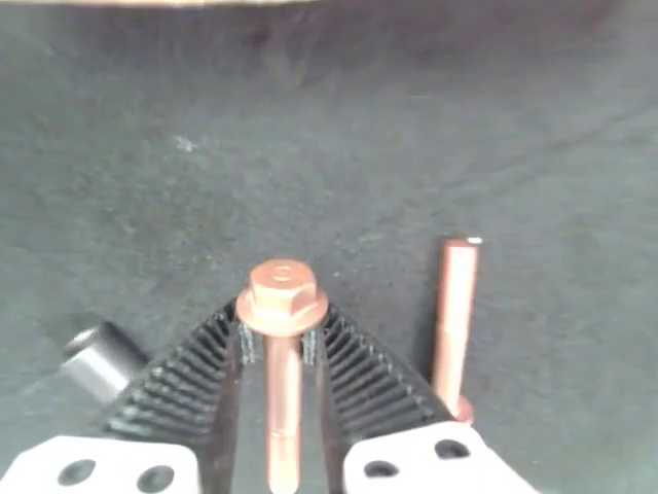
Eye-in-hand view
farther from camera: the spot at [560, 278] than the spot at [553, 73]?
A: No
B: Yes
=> B
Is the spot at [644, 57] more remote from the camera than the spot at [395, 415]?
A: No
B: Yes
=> B
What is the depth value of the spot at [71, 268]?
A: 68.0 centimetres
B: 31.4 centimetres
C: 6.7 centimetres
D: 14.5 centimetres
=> D
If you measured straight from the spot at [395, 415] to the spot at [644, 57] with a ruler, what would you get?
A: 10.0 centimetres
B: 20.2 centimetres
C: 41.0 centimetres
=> A
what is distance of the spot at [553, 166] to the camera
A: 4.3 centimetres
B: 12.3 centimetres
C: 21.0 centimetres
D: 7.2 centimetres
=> B
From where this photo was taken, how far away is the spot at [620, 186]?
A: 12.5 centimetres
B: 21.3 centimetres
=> A
